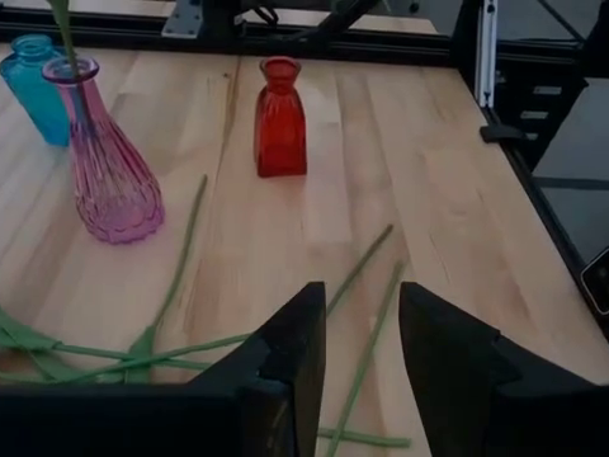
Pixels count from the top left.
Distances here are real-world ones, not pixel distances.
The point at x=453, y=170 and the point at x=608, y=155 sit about two hundred six centimetres from each other.
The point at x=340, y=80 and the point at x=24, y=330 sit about forty-seven centimetres from each other.
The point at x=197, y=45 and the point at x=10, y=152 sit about twenty-nine centimetres from each other.
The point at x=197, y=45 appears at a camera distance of sixty centimetres.
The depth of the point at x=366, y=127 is fifty-one centimetres.
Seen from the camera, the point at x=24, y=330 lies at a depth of thirty centimetres.
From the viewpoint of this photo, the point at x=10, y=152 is forty-four centimetres away.
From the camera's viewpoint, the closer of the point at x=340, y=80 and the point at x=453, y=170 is the point at x=453, y=170.
